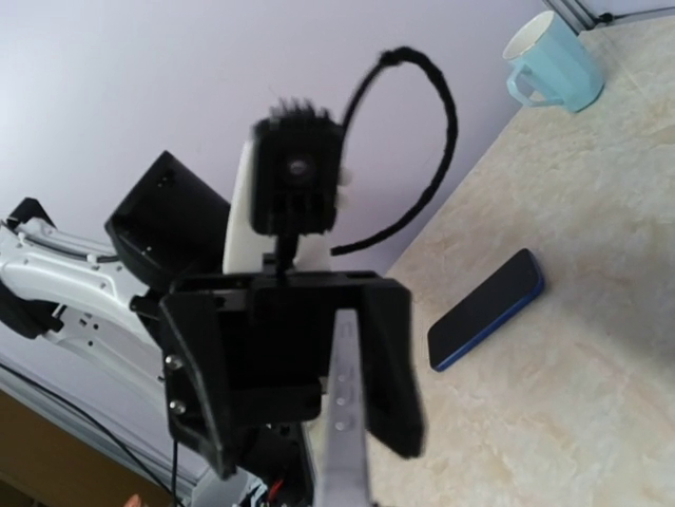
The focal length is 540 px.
(1) Along the viewing direction, how far away is the point at (x=159, y=135)? Roughly is fine.
Solution: 0.73 m
(2) which is nearer, the point at (x=17, y=121) or the point at (x=449, y=457)
Solution: the point at (x=449, y=457)
(3) When you look at this photo, can you tell me which of the two, the point at (x=658, y=213) or the point at (x=382, y=142), is positioned farther away from the camera that took it?
Solution: the point at (x=382, y=142)
(4) Distance of the point at (x=468, y=126) from camera < 1.7 m?
Solution: yep
(5) please estimate depth for the point at (x=541, y=405)
Roughly is fine.
Solution: 0.40 m
(6) How far is the point at (x=382, y=142) away from the point at (x=17, y=121)? Roughly is fine.
Solution: 0.53 m
